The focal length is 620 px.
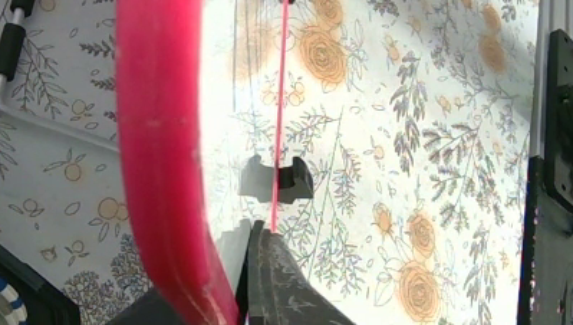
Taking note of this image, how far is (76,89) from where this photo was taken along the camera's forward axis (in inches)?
11.77

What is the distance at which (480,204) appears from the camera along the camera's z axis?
0.492 meters

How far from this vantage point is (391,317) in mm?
394

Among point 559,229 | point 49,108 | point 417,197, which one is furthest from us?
point 559,229

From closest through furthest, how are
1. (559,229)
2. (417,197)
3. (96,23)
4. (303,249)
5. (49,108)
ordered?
(49,108), (96,23), (303,249), (417,197), (559,229)

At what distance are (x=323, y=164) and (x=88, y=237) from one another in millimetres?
165

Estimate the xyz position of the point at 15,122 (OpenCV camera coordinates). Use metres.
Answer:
(-0.125, -0.018, 0.275)

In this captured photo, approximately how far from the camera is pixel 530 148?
0.568 metres

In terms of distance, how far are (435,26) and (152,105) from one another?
0.495 meters

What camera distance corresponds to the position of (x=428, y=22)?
521 mm

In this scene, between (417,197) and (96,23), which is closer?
(96,23)

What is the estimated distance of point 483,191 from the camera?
499 millimetres

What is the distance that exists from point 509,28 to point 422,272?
29.8 cm

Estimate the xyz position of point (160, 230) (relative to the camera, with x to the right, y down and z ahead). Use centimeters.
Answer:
(-1.5, 0.8, 7.0)

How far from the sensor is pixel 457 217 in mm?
468

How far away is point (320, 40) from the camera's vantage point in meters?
0.427

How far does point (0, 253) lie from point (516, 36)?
541 millimetres

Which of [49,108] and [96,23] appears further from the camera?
[96,23]

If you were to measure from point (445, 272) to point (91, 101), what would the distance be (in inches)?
10.72

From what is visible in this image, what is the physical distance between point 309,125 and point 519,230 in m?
0.228

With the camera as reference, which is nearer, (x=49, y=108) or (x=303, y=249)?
(x=49, y=108)

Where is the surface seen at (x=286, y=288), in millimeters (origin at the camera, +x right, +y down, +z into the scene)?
(0, 21, 103)

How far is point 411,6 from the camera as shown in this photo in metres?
0.511
